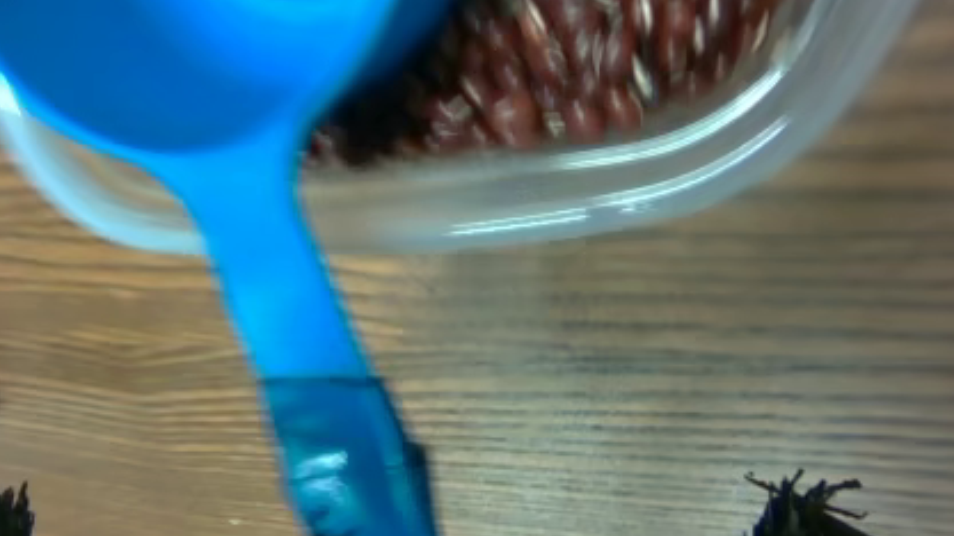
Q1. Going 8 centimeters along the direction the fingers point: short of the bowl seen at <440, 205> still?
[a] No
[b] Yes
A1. [a] No

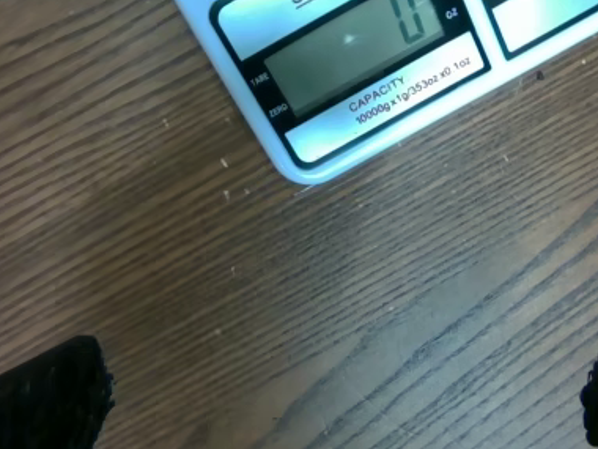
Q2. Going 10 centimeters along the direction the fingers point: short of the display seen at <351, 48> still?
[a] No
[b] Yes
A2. [a] No

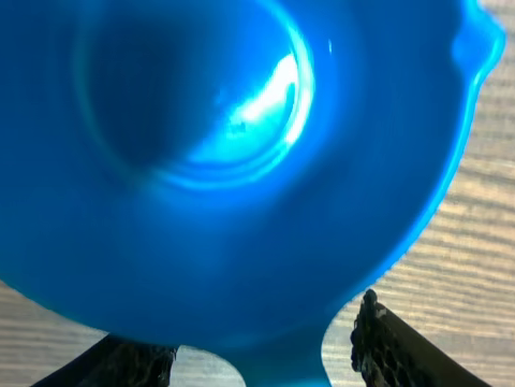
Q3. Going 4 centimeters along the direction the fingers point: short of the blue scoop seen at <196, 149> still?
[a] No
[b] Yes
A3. [a] No

